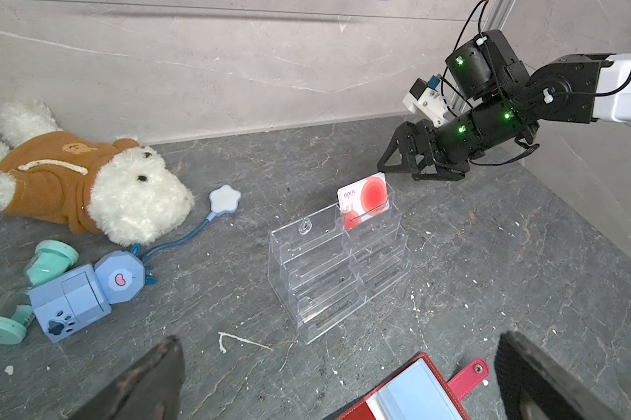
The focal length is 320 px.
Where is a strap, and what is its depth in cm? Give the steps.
Location: (471, 376)
Edges: (453, 392), (486, 363)
Apparent size = sqrt((486 - 453)**2 + (392 - 363)**2) = 44 px
Physical size ~ 5.4 cm
Depth = focal length * physical size / apparent size = 320 * 5.4 / 44 = 39.3 cm
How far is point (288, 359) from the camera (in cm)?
38.2
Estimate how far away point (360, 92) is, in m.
0.792
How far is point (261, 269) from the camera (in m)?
0.459
